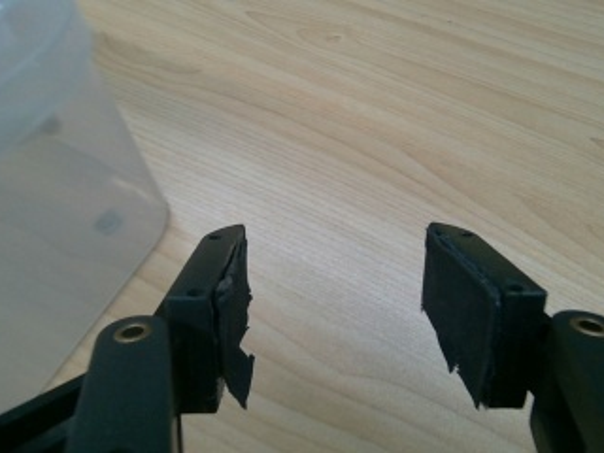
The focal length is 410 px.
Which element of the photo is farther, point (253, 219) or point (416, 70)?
point (416, 70)

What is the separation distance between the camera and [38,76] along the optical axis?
0.324 feet

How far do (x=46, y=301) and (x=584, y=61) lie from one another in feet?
0.980

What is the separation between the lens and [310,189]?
19.8 centimetres

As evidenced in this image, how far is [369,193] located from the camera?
0.196 meters

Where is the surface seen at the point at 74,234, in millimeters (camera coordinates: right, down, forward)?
(-77, 3, 139)

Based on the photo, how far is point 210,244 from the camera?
92 millimetres

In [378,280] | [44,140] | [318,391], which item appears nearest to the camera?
[44,140]

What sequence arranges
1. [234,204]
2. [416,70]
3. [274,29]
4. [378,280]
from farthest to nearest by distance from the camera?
[274,29], [416,70], [234,204], [378,280]

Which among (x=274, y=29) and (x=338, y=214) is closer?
(x=338, y=214)

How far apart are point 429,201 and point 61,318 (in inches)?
6.36

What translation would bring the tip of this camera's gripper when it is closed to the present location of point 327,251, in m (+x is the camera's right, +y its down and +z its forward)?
(0.002, 0.005, 0.070)

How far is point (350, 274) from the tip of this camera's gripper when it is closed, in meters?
0.067

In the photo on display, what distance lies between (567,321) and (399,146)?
15.3cm

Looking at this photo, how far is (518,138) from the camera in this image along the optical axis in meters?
0.211

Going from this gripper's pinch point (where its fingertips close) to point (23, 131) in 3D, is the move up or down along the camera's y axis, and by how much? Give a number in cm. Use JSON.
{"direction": "up", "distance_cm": 3.0}

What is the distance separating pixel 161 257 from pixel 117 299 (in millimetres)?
25

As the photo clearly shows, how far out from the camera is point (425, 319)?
16.6 centimetres

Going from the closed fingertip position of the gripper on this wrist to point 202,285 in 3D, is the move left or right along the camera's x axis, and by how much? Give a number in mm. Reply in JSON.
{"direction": "left", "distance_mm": 27}

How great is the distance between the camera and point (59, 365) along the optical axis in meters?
0.161

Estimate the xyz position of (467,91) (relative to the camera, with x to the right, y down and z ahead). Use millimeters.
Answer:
(93, -76, 229)

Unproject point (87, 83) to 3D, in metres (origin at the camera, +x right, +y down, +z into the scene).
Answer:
(-0.060, -0.040, 0.114)

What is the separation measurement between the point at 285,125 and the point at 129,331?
169mm

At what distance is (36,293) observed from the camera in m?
0.135

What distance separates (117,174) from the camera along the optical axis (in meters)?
0.144

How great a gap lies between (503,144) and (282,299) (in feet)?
0.453
